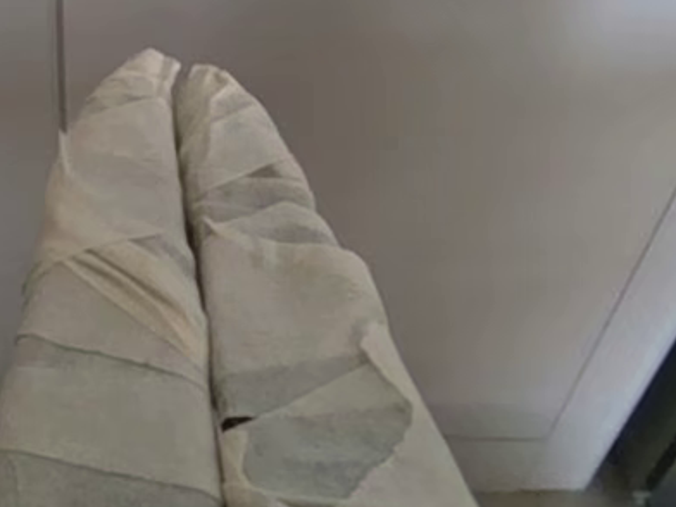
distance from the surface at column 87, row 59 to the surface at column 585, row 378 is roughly 591 mm
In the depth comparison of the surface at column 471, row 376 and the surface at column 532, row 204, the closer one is the surface at column 532, row 204.
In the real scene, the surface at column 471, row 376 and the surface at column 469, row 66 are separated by 371 mm, point to point.
